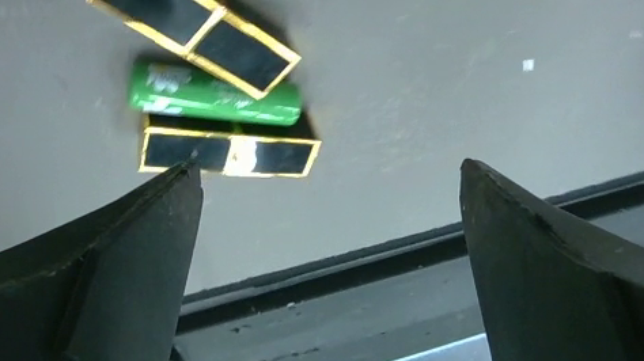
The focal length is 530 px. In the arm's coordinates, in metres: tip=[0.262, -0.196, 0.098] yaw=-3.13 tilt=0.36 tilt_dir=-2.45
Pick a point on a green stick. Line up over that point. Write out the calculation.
Green stick: at (213, 91)
Spot straight below the gripper: (282, 55)
Error right in the image ≈ -0.026 m
Error up in the image ≈ -0.017 m
Image right, in the arm's axes = (cos(yaw), sin(yaw)) = (cos(-3.13), sin(-3.13)) = (-1.000, -0.012)
Image up, in the arm's axes = (-sin(yaw), cos(yaw)) = (0.012, -1.000)
Move = error right * image right + error up * image up = -0.026 * (-1.000, -0.012) + (-0.017) * (0.012, -1.000) = (0.026, 0.017) m
Goal = tip + move = (0.262, -0.196) + (0.026, 0.017) = (0.288, -0.179) m
Length of the move = sqrt(0.026^2 + 0.017^2) = 0.031 m
Lined up to begin with (within 0.02 m)? 0.031 >= 0.02, so no
